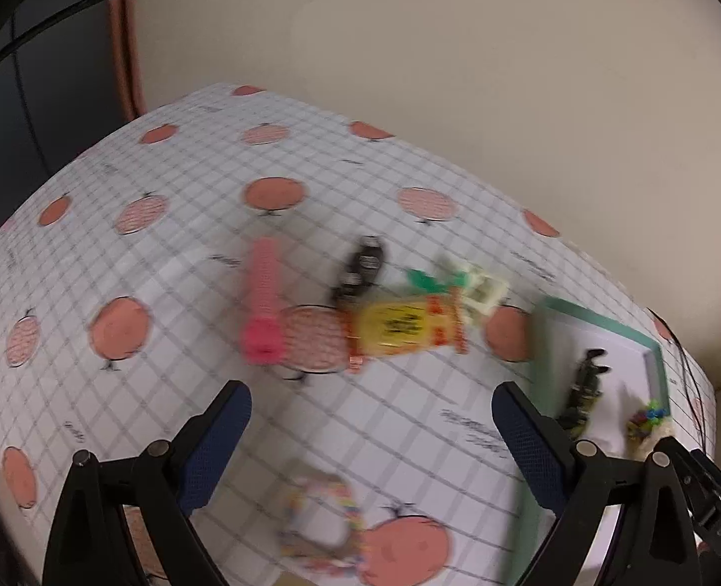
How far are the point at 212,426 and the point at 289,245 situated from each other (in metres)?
0.226

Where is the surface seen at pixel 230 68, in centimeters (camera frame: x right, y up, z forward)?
(-33.1, 56.5, 56.9)

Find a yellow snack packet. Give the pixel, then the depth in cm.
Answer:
[404,328], 22.0 cm

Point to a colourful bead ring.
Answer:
[324,530]

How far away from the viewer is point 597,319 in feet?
0.869

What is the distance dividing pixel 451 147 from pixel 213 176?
1.152 ft

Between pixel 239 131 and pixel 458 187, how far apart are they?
333mm

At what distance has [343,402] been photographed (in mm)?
212

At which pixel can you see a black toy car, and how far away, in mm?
(364, 268), 244 mm

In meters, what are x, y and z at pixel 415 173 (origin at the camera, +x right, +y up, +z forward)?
(0.073, 0.160, 0.384)

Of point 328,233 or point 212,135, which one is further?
point 212,135

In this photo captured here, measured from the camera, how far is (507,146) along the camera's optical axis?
1.244ft

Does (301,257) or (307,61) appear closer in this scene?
(301,257)

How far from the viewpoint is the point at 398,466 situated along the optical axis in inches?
7.52

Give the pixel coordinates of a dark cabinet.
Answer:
(47,101)

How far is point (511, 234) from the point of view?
349 mm

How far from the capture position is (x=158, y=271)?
0.246 meters

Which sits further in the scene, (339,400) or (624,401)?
(624,401)

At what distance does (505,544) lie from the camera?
0.158 meters

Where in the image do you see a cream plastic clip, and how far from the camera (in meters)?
(481, 288), 0.258 meters

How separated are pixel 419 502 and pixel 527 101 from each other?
48.1cm

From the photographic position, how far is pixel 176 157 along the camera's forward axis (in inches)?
13.63
